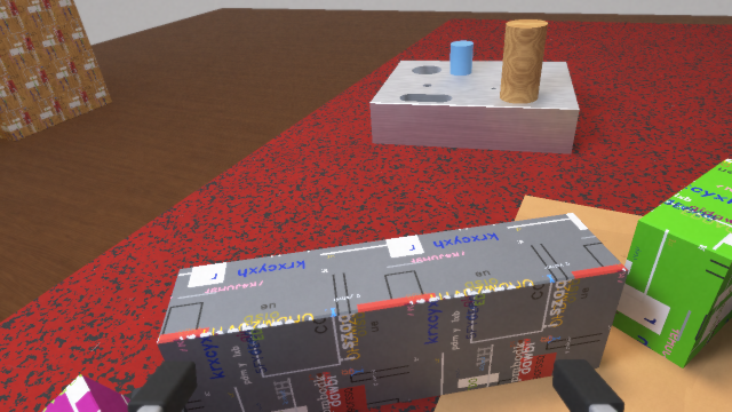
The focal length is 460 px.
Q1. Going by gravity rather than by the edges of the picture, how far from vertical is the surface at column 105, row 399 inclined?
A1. ~21°.

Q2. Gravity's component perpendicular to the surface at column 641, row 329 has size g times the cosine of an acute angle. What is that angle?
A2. ~90°.

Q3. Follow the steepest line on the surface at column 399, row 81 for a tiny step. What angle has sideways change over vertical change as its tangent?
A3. ~90°.

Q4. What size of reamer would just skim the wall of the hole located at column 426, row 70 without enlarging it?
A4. ~0.031 m.

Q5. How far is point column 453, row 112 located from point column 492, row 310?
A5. ~0.249 m.

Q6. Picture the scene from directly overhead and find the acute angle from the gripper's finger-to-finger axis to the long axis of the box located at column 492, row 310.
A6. ~8°.

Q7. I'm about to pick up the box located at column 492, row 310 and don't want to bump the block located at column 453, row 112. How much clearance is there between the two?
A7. ~0.185 m.

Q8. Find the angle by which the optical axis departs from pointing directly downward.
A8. ~58°.

